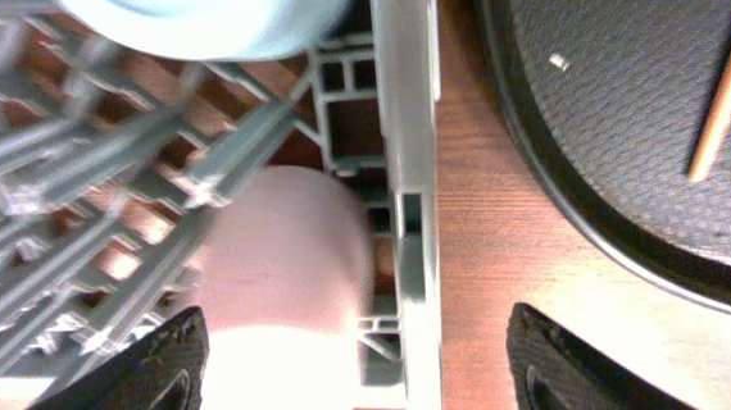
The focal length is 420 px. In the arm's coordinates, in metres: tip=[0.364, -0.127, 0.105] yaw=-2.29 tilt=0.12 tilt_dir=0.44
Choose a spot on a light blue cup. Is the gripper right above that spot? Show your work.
Light blue cup: at (195, 1)
Where the gripper would land: (385, 165)
Offset right in the image ≈ -0.032 m
Offset up in the image ≈ 0.069 m
Image right, in the arm's axes = (cos(yaw), sin(yaw)) = (cos(-2.29), sin(-2.29)) = (-0.659, -0.752)
Image up, in the arm's axes = (-sin(yaw), cos(yaw)) = (0.752, -0.659)
Move = offset right × image right + offset up × image up = -0.032 × (-0.659, -0.752) + 0.069 × (0.752, -0.659) = (0.073, -0.021) m
Goal = tip + move = (0.364, -0.127) + (0.073, -0.021) = (0.437, -0.148) m
Distance to move = √(0.073² + (-0.021)²) = 0.076 m
Lined up (within 0.02 m)? 0.076 ≥ 0.02, so no
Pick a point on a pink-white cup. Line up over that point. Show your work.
Pink-white cup: at (285, 256)
Where the gripper would land: (385, 165)
Offset right in the image ≈ -0.028 m
Offset up in the image ≈ -0.007 m
Image right, in the arm's axes = (cos(yaw), sin(yaw)) = (cos(-2.29), sin(-2.29)) = (-0.659, -0.752)
Image up, in the arm's axes = (-sin(yaw), cos(yaw)) = (0.752, -0.659)
Move = offset right × image right + offset up × image up = -0.028 × (-0.659, -0.752) + (-0.007) × (0.752, -0.659) = (0.013, 0.026) m
Goal = tip + move = (0.364, -0.127) + (0.013, 0.026) = (0.377, -0.101) m
Distance to move = √(0.013² + 0.026²) = 0.029 m
Lined up before the move (within 0.02 m)? 0.029 ≥ 0.02, so no
